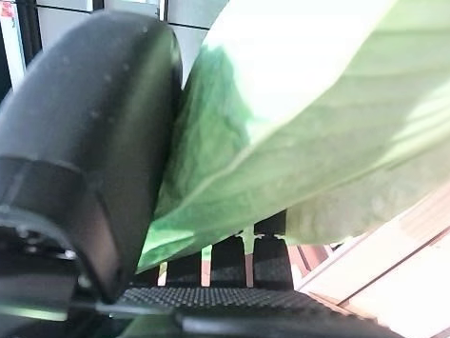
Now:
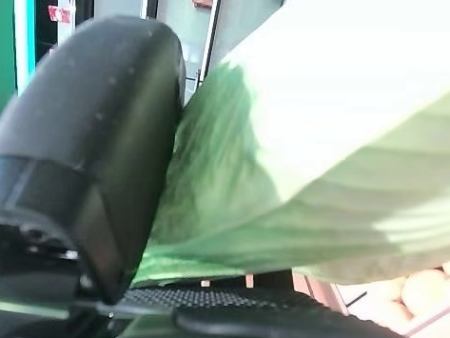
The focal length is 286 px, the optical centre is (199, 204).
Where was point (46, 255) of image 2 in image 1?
on the gripper
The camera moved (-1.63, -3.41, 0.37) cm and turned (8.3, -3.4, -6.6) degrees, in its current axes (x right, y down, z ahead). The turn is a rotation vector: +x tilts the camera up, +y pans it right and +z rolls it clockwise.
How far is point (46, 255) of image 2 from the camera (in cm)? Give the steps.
Same point in image 1: it moves with the camera, so can't triangulate
Depth ~ 5.3 cm
